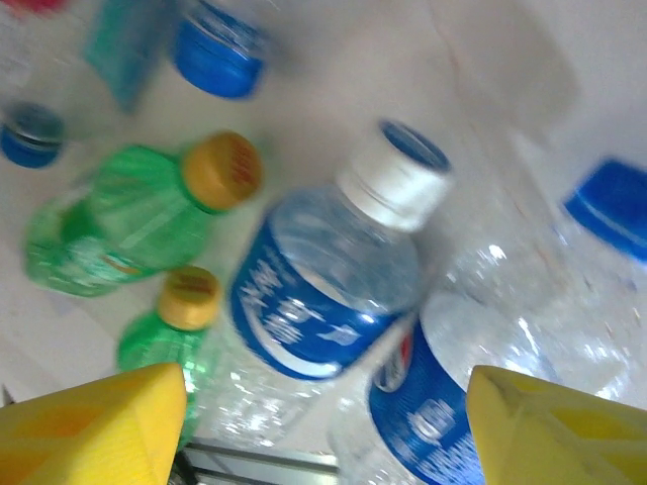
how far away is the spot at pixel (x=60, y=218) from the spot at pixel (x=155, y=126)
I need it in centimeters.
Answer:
6.6
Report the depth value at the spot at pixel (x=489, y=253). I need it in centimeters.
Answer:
15.2
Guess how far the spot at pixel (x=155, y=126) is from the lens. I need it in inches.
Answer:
8.2
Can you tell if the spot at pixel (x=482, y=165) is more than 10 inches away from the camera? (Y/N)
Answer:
N.
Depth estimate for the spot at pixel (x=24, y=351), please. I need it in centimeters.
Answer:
44.0
